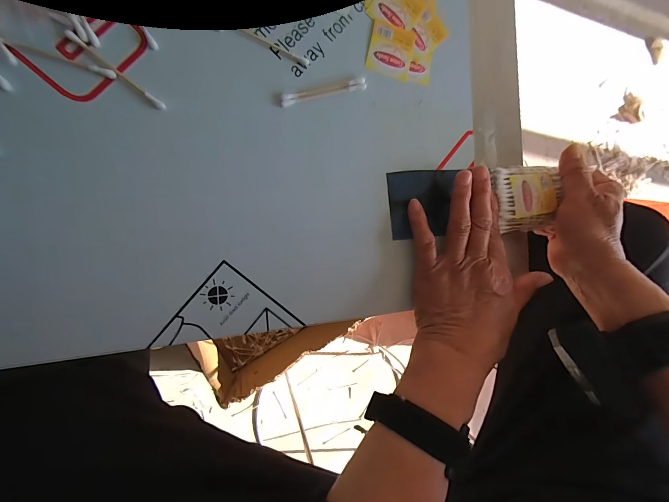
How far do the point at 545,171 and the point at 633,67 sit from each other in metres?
1.05

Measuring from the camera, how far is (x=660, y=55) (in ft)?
3.19

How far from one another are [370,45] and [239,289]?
23.0 cm

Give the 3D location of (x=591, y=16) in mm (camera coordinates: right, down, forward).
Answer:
(746, -679, 926)

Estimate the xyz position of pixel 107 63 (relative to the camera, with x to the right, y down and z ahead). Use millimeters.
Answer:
(-155, -128, 218)

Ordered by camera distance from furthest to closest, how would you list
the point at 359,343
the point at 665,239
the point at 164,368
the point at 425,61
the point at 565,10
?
the point at 565,10
the point at 359,343
the point at 164,368
the point at 665,239
the point at 425,61

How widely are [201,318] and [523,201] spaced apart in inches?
11.73

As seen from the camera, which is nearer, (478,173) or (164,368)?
(478,173)

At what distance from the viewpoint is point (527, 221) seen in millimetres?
303

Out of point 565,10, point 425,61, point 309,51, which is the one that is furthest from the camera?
point 565,10

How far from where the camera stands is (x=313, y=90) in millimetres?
259

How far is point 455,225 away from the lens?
0.27 meters

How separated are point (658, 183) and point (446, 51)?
1094 millimetres

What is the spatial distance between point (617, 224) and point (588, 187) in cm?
3.9

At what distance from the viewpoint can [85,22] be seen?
0.21 m

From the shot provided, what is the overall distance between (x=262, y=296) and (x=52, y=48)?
0.712 feet

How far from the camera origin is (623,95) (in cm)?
95.0

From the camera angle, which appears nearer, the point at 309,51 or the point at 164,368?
the point at 309,51

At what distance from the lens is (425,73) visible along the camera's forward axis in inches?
11.26

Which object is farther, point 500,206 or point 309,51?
point 500,206

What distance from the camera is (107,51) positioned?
0.721ft

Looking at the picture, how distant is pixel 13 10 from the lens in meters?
0.20

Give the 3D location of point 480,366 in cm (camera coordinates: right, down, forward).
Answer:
(10.9, 8.7, 24.0)
